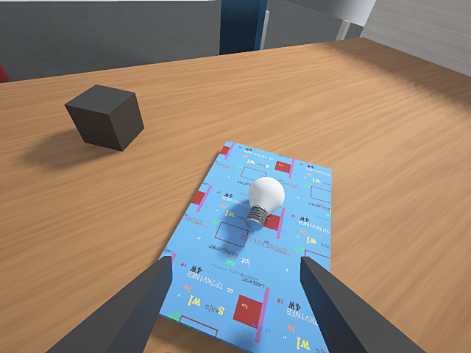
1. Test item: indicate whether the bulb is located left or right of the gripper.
right
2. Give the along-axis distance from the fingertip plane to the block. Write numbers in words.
four inches
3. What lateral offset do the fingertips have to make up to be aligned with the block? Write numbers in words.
left: five inches
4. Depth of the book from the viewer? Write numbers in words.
six inches
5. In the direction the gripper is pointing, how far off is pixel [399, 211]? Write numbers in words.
four inches
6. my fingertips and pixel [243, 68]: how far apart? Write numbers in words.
sixteen inches
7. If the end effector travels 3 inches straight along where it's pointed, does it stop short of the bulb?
nope
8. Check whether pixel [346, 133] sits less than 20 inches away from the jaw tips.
yep
